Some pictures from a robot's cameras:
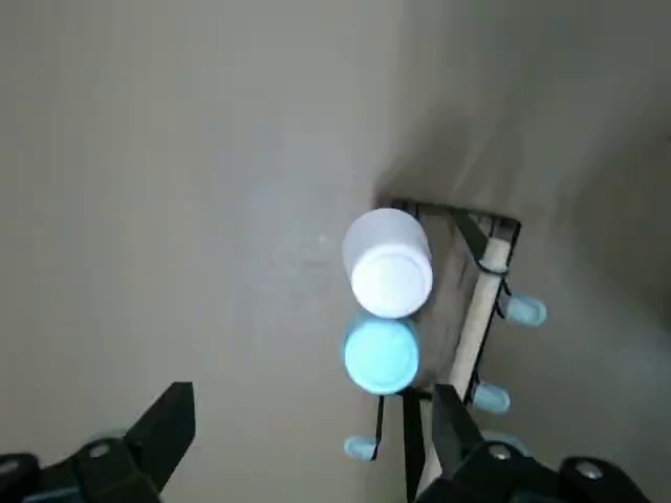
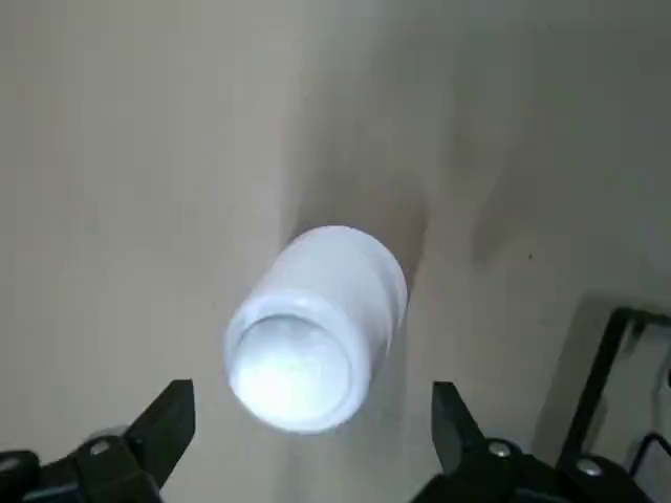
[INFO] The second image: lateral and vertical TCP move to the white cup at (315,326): right 0.002 m and up 0.030 m
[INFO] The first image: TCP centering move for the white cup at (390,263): right 0.042 m and up 0.031 m
